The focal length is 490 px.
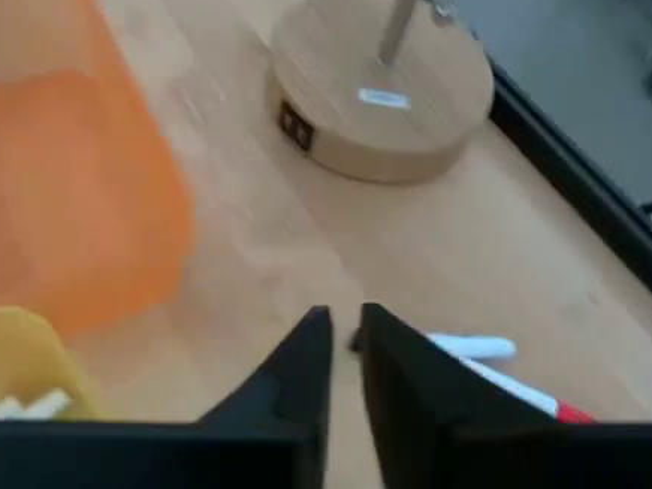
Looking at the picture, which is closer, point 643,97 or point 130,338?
point 130,338

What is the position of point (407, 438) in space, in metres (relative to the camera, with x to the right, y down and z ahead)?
(0.012, 0.029, 0.074)

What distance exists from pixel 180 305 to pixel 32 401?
74 millimetres

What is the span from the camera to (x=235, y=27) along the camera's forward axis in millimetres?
336

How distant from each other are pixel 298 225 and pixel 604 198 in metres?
0.19

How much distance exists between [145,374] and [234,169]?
12.4cm

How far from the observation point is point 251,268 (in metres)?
0.25

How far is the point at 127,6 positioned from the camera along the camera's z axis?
324 millimetres

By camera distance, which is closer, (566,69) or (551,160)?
(551,160)

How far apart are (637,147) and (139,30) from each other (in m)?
1.74

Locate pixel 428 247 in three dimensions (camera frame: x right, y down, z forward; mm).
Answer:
(57, 2, 280)

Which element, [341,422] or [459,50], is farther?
[459,50]

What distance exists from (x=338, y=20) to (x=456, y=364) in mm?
278

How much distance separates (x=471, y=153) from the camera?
32.3cm

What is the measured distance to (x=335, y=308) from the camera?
0.25 metres

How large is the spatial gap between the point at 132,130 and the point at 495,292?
0.23 metres

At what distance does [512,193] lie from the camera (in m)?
0.32

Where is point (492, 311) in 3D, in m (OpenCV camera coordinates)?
(0.090, 0.036, 0.269)

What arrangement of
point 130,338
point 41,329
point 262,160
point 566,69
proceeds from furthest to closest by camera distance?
point 566,69
point 262,160
point 130,338
point 41,329

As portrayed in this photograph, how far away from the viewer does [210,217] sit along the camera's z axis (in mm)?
260

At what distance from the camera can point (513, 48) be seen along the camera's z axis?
5.787 feet

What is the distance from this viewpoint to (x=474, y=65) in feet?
1.00

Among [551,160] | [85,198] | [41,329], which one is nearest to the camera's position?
[41,329]
